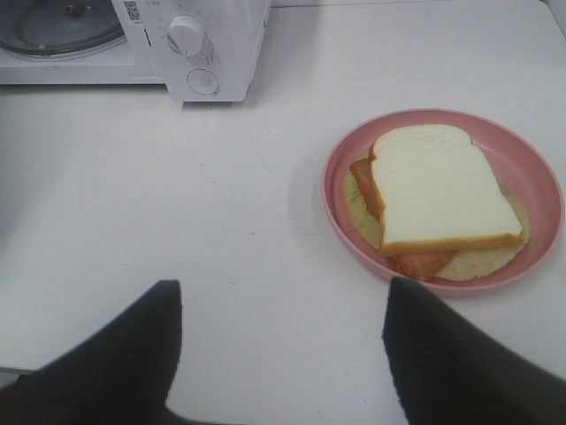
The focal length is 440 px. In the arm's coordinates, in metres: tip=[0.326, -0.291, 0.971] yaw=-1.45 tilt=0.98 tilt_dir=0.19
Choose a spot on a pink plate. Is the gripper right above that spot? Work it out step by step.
Pink plate: at (531, 169)
Spot straight below the gripper: below the picture
Gap right in the picture ≈ 0.217 m
Gap up in the picture ≈ 0.214 m
Picture right, in the arm's axes = (cos(yaw), sin(yaw)) = (cos(-1.45), sin(-1.45)) = (0.121, -0.993)
Picture up, in the arm's axes = (-sin(yaw), cos(yaw)) = (0.993, 0.121)
Move = gap right × picture right + gap up × picture up = 0.217 × (0.121, -0.993) + 0.214 × (0.993, 0.121) = (0.239, -0.190) m
Goal = tip + move = (0.326, -0.291) + (0.239, -0.190) = (0.565, -0.481) m
Distance to move = √(0.239² + (-0.190)²) = 0.305 m
Lined up (within 0.02 m)? 0.305 ≥ 0.02, so no
